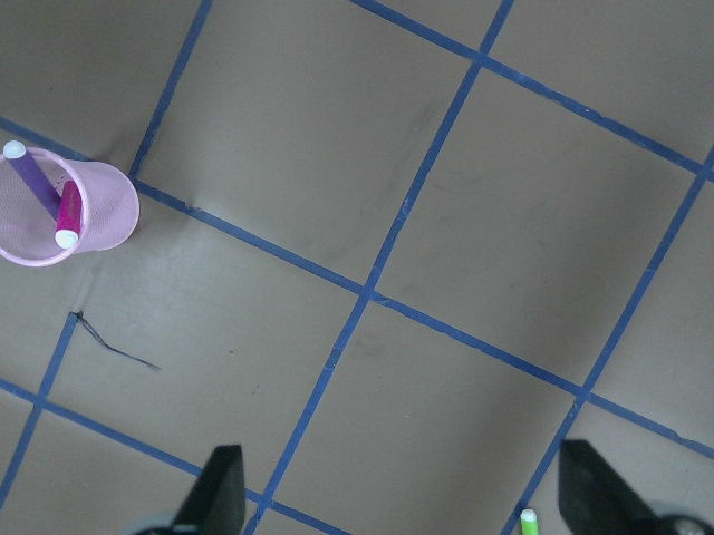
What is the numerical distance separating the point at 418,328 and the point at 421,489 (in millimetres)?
169

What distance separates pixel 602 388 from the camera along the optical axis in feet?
1.687

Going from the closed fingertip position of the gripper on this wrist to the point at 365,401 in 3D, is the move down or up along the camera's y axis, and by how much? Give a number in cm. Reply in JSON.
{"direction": "down", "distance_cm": 7.6}

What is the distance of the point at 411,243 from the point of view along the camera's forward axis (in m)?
0.496

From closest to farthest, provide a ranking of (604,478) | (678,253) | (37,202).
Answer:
(604,478) < (37,202) < (678,253)

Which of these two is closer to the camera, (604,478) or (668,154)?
(604,478)

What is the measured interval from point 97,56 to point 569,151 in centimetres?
44.5

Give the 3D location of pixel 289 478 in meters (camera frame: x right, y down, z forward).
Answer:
(-0.071, 0.215, 0.528)

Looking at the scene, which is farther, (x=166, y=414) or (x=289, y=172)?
(x=166, y=414)

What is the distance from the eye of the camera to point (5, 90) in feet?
1.572

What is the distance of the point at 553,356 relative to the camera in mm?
510

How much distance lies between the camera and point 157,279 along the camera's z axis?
0.502 m

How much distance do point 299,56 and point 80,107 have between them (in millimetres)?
209

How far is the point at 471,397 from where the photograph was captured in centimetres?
51.6

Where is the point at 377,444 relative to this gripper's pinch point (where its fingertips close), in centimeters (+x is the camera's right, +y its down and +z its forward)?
(0.7, 12.0, 36.2)

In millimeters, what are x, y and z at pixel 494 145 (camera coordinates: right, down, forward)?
(126, -114, 484)

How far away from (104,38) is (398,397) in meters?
0.437

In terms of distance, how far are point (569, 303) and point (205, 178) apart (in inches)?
14.50

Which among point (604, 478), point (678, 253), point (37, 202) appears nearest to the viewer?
point (604, 478)

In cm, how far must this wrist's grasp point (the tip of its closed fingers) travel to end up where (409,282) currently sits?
34.6

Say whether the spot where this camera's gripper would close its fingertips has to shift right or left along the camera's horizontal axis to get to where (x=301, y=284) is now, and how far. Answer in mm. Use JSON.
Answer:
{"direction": "left", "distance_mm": 67}

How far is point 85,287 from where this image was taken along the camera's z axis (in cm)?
50.3

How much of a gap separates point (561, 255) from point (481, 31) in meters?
0.221

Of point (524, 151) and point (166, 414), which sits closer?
point (524, 151)

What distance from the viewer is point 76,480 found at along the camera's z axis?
52.9 cm

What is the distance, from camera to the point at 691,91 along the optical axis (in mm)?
477

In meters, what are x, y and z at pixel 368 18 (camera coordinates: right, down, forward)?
(0.008, -0.226, 0.470)
